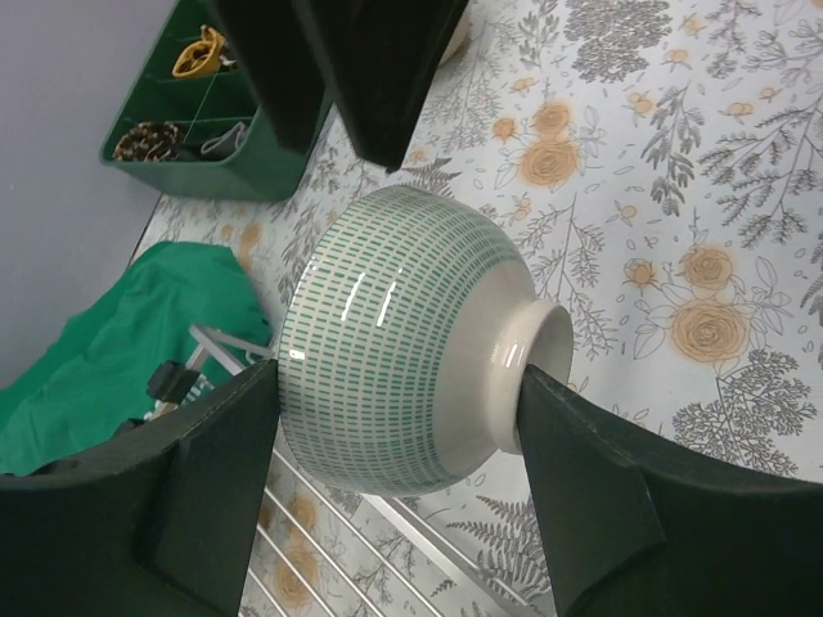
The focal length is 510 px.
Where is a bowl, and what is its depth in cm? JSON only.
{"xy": [400, 342], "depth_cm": 13.2}
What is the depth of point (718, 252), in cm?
31.5
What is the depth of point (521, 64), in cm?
43.8
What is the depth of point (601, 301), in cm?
33.7
